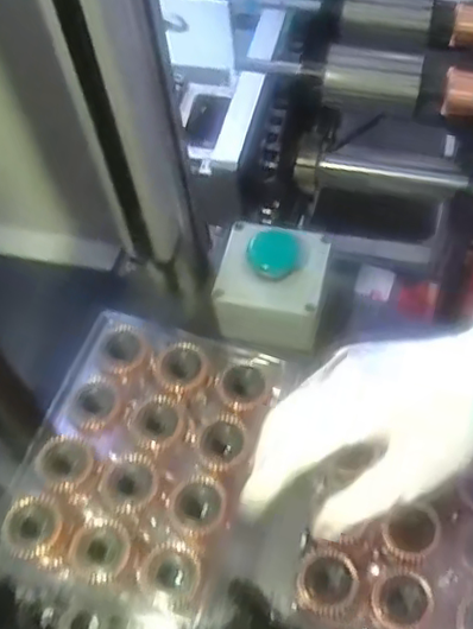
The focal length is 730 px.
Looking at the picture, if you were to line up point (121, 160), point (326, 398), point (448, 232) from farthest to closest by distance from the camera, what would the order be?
point (448, 232), point (121, 160), point (326, 398)

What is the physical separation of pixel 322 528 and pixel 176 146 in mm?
262

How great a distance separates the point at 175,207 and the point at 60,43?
0.511 feet

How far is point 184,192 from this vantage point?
51.8 centimetres

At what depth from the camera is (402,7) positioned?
2.109 feet

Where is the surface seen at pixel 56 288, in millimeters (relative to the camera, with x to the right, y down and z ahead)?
(-155, -23, 640)

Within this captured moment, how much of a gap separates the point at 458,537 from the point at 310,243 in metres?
0.233

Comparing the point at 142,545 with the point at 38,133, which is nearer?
the point at 142,545

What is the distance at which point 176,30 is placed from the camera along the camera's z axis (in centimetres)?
105.5

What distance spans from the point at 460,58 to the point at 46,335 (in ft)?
1.516

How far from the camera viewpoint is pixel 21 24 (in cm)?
44.6

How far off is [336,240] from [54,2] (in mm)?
1040

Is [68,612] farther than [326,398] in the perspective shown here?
Yes

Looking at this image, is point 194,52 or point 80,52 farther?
point 194,52

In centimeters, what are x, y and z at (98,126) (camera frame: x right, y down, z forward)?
(-7.9, -10.9, 42.1)

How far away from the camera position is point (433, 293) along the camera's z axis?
139.3 cm

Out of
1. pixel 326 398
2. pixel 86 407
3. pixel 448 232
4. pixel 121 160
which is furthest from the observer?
pixel 448 232

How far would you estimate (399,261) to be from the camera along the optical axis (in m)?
1.358

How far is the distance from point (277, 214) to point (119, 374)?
21.9 centimetres

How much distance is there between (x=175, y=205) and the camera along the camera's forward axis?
51.0cm

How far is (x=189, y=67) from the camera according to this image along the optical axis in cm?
110.8

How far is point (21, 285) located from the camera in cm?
64.0

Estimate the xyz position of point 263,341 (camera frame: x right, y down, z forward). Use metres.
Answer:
(0.022, 0.020, 0.573)
